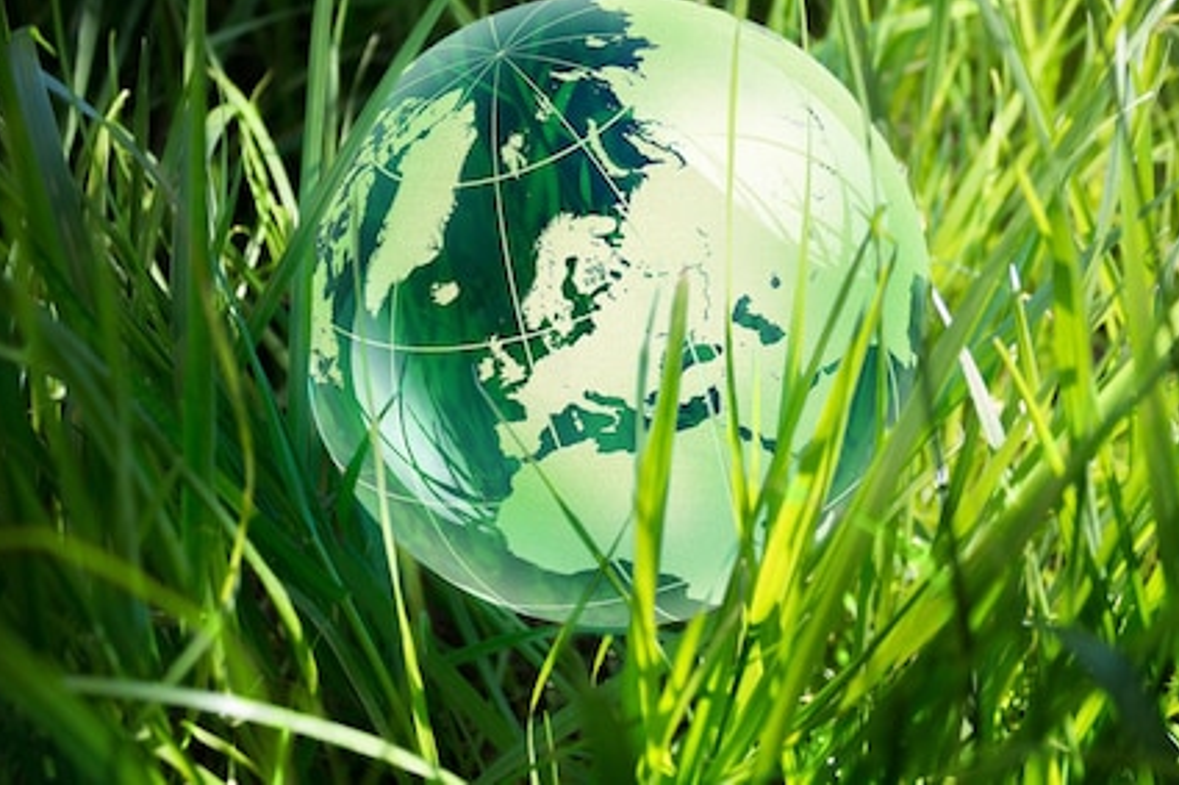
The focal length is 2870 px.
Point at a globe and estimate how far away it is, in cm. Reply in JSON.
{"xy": [586, 289], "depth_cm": 35.5}
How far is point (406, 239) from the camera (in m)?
0.362
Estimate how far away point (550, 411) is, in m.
0.357
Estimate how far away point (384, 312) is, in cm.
36.2
